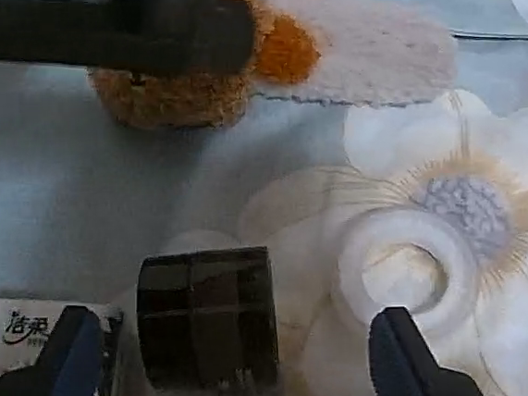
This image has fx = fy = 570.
The black faceted cylinder has a width of 3 centimeters.
Looking through the camera, the black faceted cylinder is about 13 centimeters away.
